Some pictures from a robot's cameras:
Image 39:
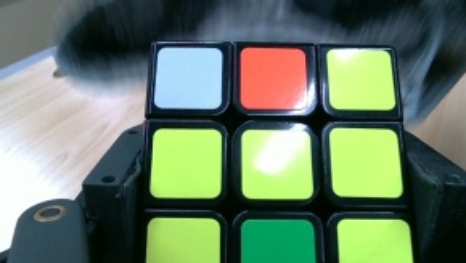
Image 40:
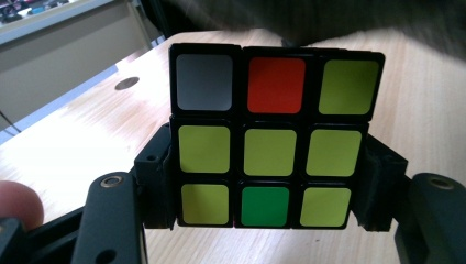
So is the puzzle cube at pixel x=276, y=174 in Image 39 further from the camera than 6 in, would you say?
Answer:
No
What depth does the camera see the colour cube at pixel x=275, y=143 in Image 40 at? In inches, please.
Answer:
3.0 in, roughly.
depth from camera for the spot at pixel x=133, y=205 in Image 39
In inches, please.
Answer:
Maybe 2.9 in.
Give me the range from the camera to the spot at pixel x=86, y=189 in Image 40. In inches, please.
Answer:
The camera is 9.9 in from the spot at pixel x=86, y=189 in Image 40.
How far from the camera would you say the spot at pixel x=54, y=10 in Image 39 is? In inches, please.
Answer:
63.0 in from the camera.
